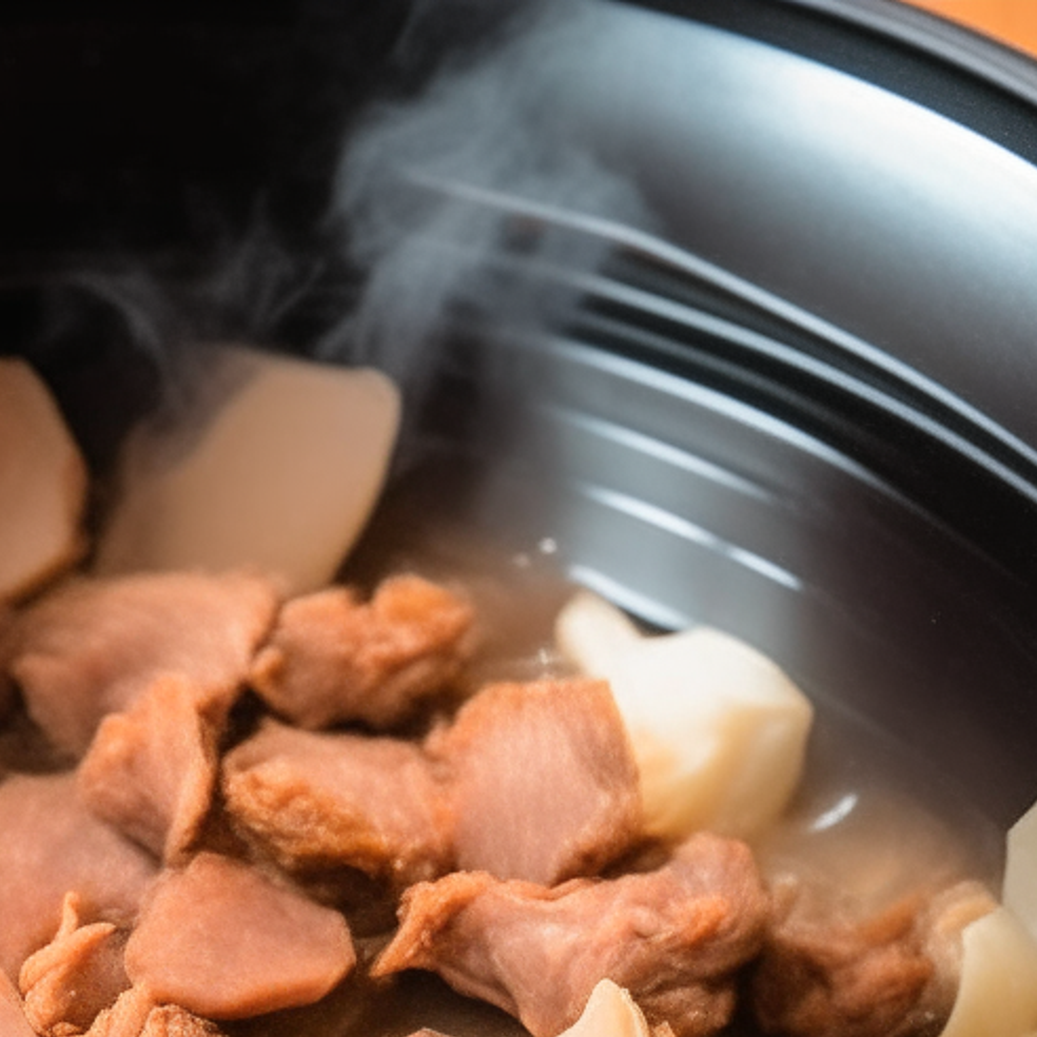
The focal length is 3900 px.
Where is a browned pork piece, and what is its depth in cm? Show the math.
Position in the image: (595, 938)
Endpoints: (376, 955), (764, 930)
Apparent span = sqrt((764 - 376)**2 + (955 - 930)**2) = 389 px
Physical span ~ 4.0 cm
Distance = focal length * physical span / apparent span = 3900 * 4.0 / 389 = 40.1 cm
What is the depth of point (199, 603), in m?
0.437
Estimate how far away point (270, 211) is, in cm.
47.9
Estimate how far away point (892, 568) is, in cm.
44.6
